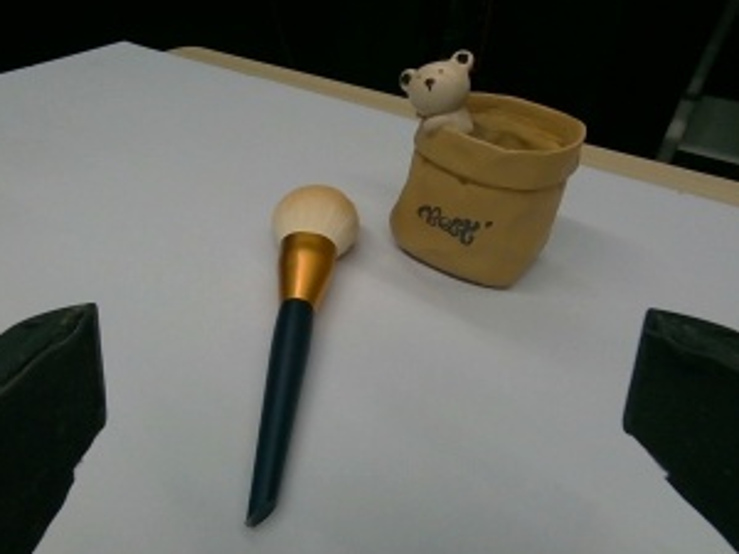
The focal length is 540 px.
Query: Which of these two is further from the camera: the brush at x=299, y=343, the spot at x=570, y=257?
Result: The farther one is the spot at x=570, y=257.
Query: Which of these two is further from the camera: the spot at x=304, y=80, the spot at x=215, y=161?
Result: The farther one is the spot at x=304, y=80.
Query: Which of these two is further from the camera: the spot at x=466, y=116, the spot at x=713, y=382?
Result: The farther one is the spot at x=466, y=116.
